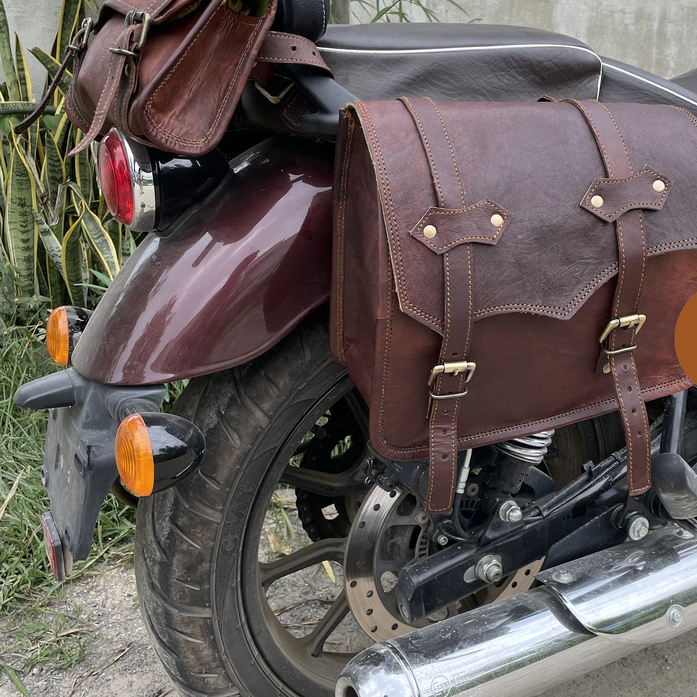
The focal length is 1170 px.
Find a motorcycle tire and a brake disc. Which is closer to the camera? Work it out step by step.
Motorcycle tire: at (222, 558), depth: about 116.5 cm
Brake disc: at (395, 549), depth: about 128.7 cm
Depths: 116.5 < 128.7
Closer: motorcycle tire
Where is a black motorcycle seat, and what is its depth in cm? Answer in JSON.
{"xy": [571, 70], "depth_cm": 117.6}
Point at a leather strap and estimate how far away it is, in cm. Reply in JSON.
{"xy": [454, 310], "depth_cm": 101.1}
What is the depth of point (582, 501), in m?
1.276
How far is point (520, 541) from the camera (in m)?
1.248
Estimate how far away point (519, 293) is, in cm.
104.5
